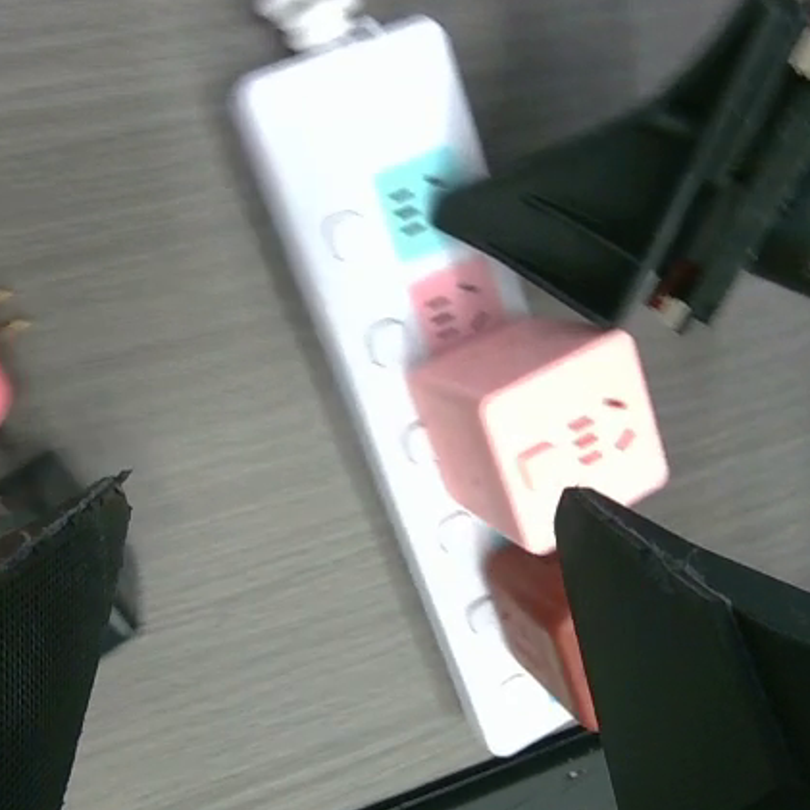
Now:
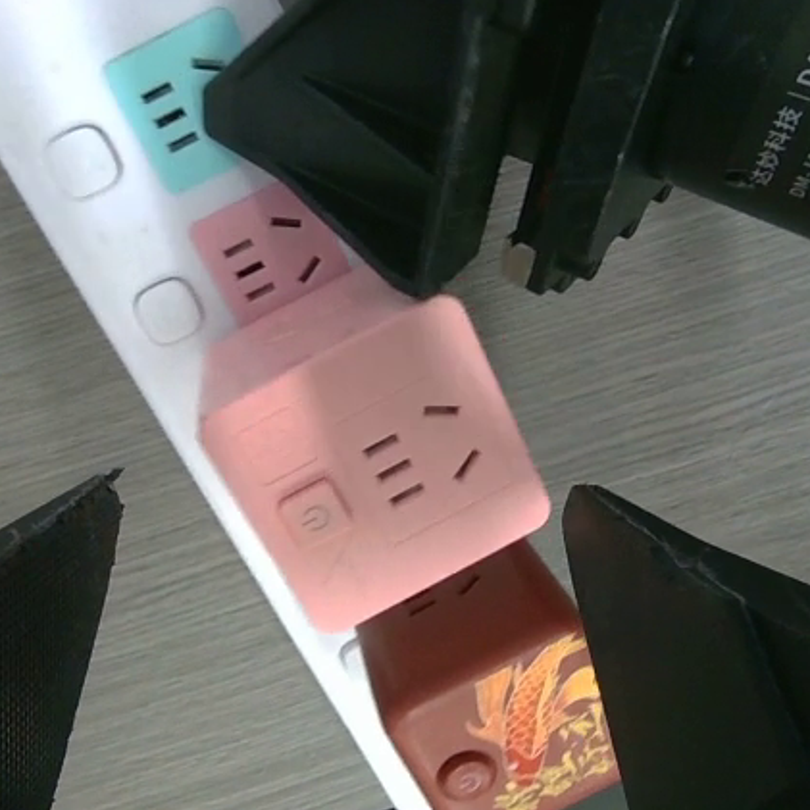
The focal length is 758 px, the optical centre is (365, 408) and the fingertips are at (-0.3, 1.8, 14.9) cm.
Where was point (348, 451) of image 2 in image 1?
[560, 427]
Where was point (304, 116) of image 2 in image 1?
[526, 219]
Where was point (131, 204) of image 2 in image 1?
[373, 266]
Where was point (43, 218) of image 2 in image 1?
[316, 269]
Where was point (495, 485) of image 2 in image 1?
[640, 455]
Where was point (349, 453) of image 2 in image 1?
[560, 428]
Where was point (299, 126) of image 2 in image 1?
[523, 225]
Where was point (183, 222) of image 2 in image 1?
[405, 281]
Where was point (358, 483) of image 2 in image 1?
[564, 448]
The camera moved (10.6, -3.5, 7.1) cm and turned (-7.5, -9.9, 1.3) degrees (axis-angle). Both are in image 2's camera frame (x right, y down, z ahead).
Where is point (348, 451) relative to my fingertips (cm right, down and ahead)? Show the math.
Match in image 1: (560, 427)
Lens distortion: small
With the camera's turn undone = (560, 427) rotated by (7.5, 9.9, -1.3) degrees = (709, 319)
Shift in x = 709 - 348 = 361 px
Pixels from centre = 709 - 365 = 344 px
Depth = (focal length × move right - pixels from centre × move ahead) / shift = (758 × 10.6 - 344 × 7.1) / 361 = (8034.8 - 2442.4) / 361 = 5592.4 / 361 = 15.5 cm
Right of the camera = (x - centre x) × depth / focal length = (348 - 365) × 15.5 / 758 = -0.3 cm
Down from the camera = (y - centre y) × depth / focal length = (451 - 408) × 15.5 / 758 = 0.9 cm
From the fingertips = (right, down, depth) - fingertips = (-0.3, 0.9, 15.5) - (-0.3, 1.8, 14.9) = (0.0, -0.9, 0.6) cm
Would the fingertips close on that exact spot? maybe
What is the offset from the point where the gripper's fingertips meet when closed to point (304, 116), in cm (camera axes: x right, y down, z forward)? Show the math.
Match in image 1: (526, 219)
Lens distortion: small
With the camera's turn undone = (526, 219) rotated by (7.5, 9.9, -1.3) degrees = (674, 90)
Shift in x = 674 - 304 = 370 px
Pixels from centre = 674 - 365 = 309 px
Depth = (focal length × move right - pixels from centre × move ahead) / shift = (758 × 10.6 - 309 × 7.1) / 370 = (8034.8 - 2193.9) / 370 = 5840.9 / 370 = 15.8 cm
Right of the camera = (x - centre x) × depth / focal length = (304 - 365) × 15.8 / 758 = -1.3 cm
Down from the camera = (y - centre y) × depth / focal length = (116 - 408) × 15.8 / 758 = -6.1 cm
From the fingertips = (right, down, depth) - fingertips = (-1.3, -6.1, 15.8) - (-0.3, 1.8, 14.9) = (-1.0, -7.9, 0.9) cm
Would the fingertips close on that exact spot? no
